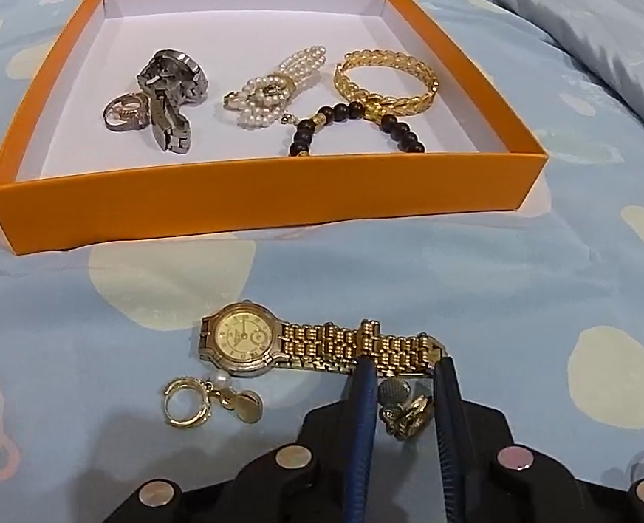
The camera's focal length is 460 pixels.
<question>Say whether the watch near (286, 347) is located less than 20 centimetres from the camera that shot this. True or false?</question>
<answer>true</answer>
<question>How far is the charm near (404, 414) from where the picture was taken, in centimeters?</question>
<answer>About 12.2 centimetres from the camera.</answer>
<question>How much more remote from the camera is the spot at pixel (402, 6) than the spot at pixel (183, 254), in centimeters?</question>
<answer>12.5 centimetres farther.</answer>
